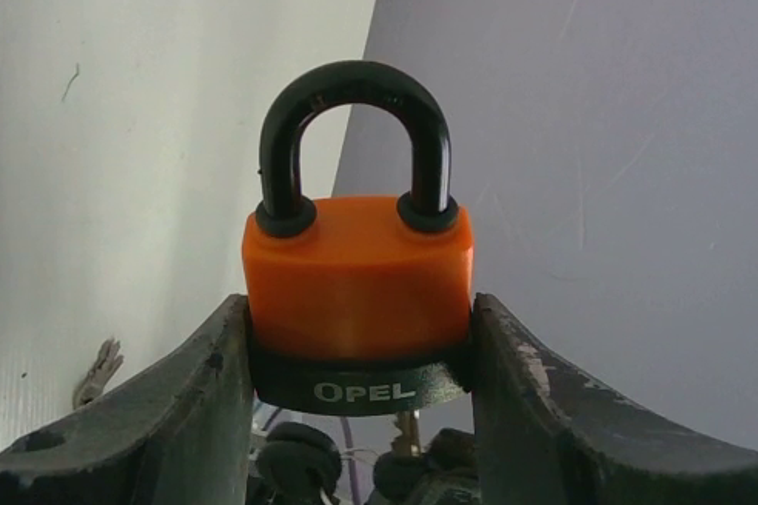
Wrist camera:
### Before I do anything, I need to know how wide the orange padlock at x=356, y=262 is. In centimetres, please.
~4.1 centimetres.

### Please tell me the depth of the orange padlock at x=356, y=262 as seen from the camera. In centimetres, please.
~11.6 centimetres.

